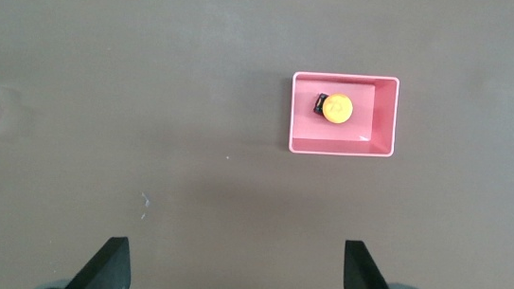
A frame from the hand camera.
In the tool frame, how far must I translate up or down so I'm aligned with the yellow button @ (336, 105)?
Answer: It's 36 mm up.
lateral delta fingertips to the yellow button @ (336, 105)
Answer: Just about 108 mm right.
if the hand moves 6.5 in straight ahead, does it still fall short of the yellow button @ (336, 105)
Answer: Yep.
